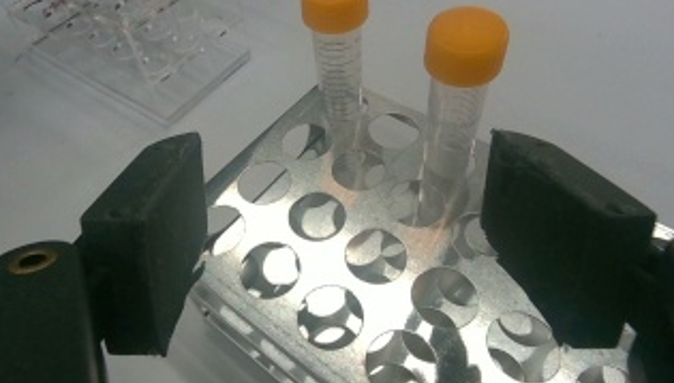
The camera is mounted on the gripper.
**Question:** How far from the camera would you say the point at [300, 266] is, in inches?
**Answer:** About 5.6 inches.

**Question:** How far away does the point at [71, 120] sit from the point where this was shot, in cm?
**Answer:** About 28.3 centimetres.

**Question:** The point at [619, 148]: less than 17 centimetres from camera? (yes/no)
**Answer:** No.

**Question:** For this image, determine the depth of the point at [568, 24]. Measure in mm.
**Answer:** About 330 millimetres.

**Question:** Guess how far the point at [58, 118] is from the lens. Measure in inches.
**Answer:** About 11.2 inches.

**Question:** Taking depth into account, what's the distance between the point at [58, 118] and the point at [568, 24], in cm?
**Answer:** About 35.0 centimetres.

